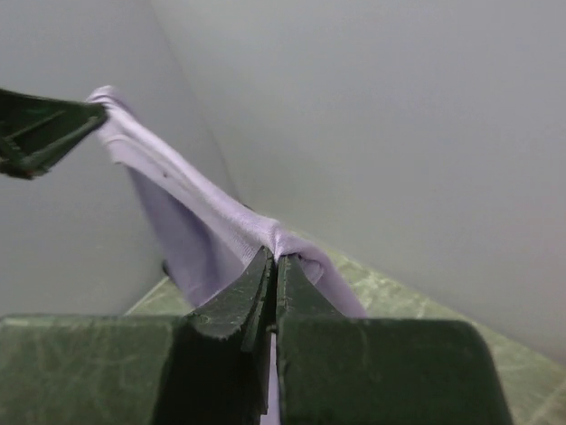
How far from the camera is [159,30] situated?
727mm

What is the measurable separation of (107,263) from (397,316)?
642mm

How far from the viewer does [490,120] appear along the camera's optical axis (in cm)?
38.3

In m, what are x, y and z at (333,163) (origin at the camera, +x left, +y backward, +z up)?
(-0.089, -0.627, 0.087)

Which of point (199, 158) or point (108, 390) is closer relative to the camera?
point (108, 390)

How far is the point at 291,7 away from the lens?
0.470 meters

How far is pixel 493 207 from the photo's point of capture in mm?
454

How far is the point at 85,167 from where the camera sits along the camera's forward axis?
0.716 meters

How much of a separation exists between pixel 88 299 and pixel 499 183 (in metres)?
0.841

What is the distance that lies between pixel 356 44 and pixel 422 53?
0.088m

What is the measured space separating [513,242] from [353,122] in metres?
0.276

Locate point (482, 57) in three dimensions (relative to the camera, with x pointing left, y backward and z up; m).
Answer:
(-0.200, -0.347, 0.156)

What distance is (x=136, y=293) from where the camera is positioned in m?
0.899

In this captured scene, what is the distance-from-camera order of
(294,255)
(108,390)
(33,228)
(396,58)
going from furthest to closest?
(33,228) > (396,58) > (294,255) > (108,390)

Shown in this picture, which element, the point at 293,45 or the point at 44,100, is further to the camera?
the point at 293,45

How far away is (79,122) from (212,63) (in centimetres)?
42.2

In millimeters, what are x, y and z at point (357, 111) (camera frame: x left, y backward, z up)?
(-108, -508, 146)

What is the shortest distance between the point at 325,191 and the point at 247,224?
1.798ft

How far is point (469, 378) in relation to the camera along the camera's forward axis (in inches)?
1.17

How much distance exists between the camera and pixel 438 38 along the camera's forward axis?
0.364m

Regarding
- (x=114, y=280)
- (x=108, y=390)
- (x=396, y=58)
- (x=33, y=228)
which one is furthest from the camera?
(x=114, y=280)

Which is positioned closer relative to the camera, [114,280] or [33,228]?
[33,228]

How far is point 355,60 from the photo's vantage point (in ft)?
1.491
